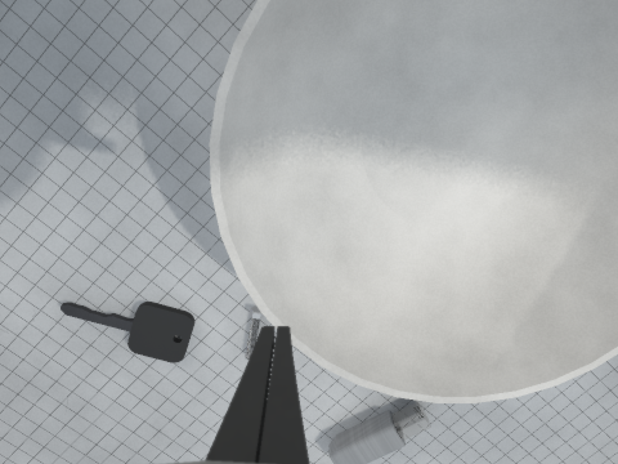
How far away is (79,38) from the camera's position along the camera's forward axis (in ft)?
0.67

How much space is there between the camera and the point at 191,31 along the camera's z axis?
0.661 feet

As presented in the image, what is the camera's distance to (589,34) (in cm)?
18.6

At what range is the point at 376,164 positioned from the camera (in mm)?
216

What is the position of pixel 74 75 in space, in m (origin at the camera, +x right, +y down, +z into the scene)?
(-0.092, -0.061, 0.208)

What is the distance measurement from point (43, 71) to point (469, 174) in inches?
6.92

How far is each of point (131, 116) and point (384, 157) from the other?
0.341 feet

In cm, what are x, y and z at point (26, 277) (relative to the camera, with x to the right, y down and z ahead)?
(-12.4, 2.0, 23.9)

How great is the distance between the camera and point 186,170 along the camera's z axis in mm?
222

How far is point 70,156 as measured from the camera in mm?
219

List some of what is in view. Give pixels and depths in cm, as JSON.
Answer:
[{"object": "plug", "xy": [376, 437], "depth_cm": 25.6}, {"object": "key", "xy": [146, 328], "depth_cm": 24.5}, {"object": "bowl", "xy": [482, 139], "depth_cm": 21.2}, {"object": "bolt", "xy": [252, 330], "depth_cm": 24.4}]

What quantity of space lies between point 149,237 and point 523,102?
16.8 cm

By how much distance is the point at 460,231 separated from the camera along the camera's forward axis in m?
0.23

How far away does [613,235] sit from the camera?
0.20 metres

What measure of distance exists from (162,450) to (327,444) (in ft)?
0.27
